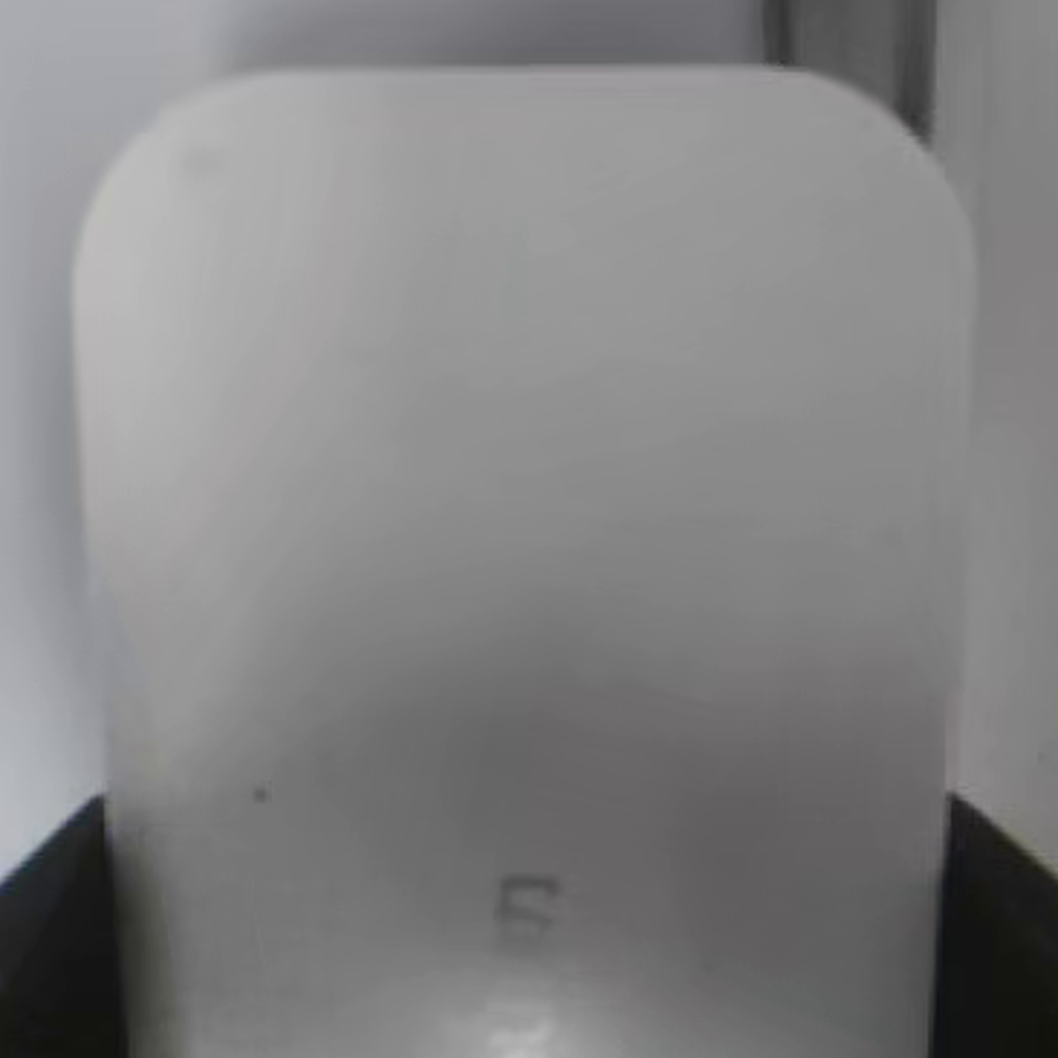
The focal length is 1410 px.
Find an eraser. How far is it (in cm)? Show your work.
Location: (515, 469)
Edge pixels: (111, 700), (949, 700)
Apparent span = 949 - 111 = 838 px
True span ~ 6.0 cm
Depth = focal length * true span / apparent span = 1410 * 6.0 / 838 = 10.1 cm
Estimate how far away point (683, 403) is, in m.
0.097
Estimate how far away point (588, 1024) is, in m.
0.104
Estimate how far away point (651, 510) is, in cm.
9.9
